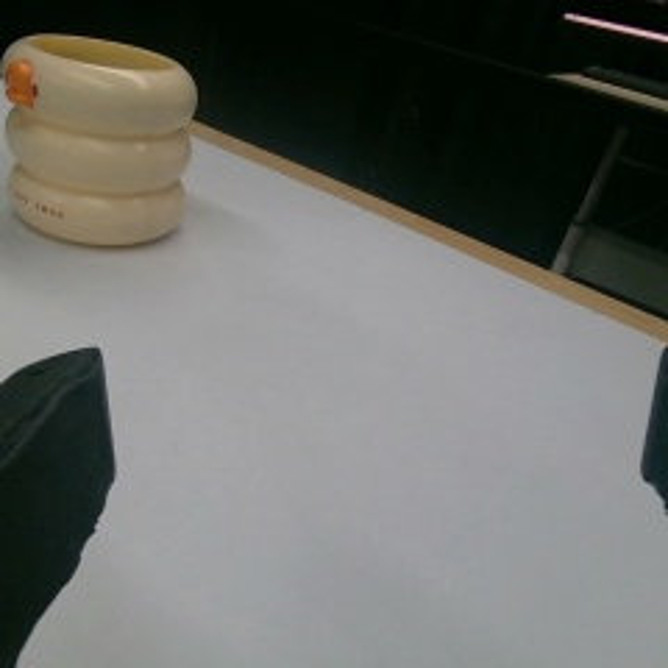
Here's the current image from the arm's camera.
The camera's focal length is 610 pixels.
For a 4.9 cm opening, is the cup located at (98,93) narrow enough? (Y/N)
N.
distance camera the cup located at (98,93)
~30.1 cm.
